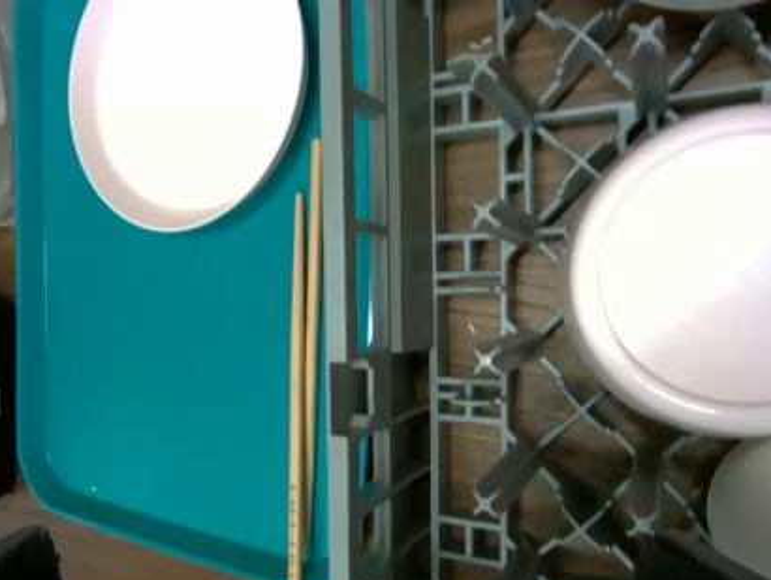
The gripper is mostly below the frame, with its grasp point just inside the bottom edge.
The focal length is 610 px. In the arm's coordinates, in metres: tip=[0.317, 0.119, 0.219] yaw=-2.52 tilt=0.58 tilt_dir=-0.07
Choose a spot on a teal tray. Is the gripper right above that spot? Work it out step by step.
Teal tray: pixel (155, 309)
Going straight down, the gripper lands at: (554, 383)
Gap right in the picture ≈ -0.263 m
Gap up in the picture ≈ 0.028 m
Picture right, in the arm's axes = (cos(yaw), sin(yaw)) = (cos(-2.52), sin(-2.52)) = (-0.813, -0.582)
Picture up, in the arm's axes = (-sin(yaw), cos(yaw)) = (0.582, -0.813)
Move = gap right × picture right + gap up × picture up = -0.263 × (-0.813, -0.582) + 0.028 × (0.582, -0.813) = (0.230, 0.130) m
New position = tip + move = (0.317, 0.119) + (0.230, 0.130) = (0.547, 0.249) m
Distance to move = √(0.230² + 0.130²) = 0.264 m
Lined up (within 0.02 m)? 0.264 ≥ 0.02, so no
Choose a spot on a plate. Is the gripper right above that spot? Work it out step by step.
Plate: pixel (185, 81)
Going straight down, the gripper lands at: (554, 383)
Gap right in the picture ≈ -0.231 m
Gap up in the picture ≈ 0.173 m
Picture right, in the arm's axes = (cos(yaw), sin(yaw)) = (cos(-2.52), sin(-2.52)) = (-0.813, -0.582)
Picture up, in the arm's axes = (-sin(yaw), cos(yaw)) = (0.582, -0.813)
Move = gap right × picture right + gap up × picture up = -0.231 × (-0.813, -0.582) + 0.173 × (0.582, -0.813) = (0.288, -0.006) m
New position = tip + move = (0.317, 0.119) + (0.288, -0.006) = (0.605, 0.113) m
Distance to move = √(0.288² + (-0.006)²) = 0.288 m
Lined up (within 0.02 m)? 0.288 ≥ 0.02, so no
